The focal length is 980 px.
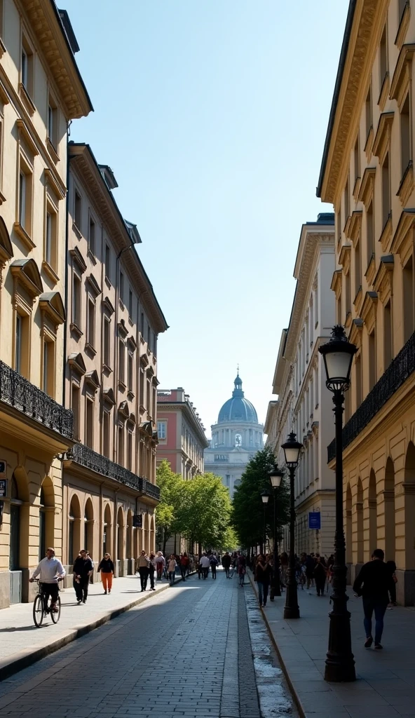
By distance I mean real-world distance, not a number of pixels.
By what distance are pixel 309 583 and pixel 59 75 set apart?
21780 millimetres

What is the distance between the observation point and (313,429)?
5041cm

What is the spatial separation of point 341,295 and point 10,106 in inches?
707

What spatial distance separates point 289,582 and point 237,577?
46414 millimetres

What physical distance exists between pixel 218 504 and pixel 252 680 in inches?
2604

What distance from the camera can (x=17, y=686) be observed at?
12.0 meters

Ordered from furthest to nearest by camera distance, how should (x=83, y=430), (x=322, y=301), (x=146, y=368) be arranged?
(x=146, y=368), (x=322, y=301), (x=83, y=430)

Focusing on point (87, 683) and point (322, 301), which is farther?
point (322, 301)

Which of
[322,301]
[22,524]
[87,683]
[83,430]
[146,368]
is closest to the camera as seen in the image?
[87,683]

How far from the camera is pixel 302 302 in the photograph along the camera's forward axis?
199 feet

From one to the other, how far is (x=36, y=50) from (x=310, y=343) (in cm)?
3004

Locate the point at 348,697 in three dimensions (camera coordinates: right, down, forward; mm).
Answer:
(1478, 3557, 10312)

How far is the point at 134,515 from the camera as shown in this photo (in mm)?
50312

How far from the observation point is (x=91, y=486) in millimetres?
38812

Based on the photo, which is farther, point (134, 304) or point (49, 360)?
point (134, 304)

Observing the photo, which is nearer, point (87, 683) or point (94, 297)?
point (87, 683)

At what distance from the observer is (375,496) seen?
30.3 m

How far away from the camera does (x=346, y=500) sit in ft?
121

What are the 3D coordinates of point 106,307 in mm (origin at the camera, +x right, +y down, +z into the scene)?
(-4357, -2232, 42469)

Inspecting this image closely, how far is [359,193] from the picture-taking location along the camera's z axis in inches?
1219

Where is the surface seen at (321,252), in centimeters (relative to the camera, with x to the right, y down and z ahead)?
(583, -543, 5016)

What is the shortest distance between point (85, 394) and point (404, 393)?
62.1 ft

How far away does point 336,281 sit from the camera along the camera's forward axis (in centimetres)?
3922
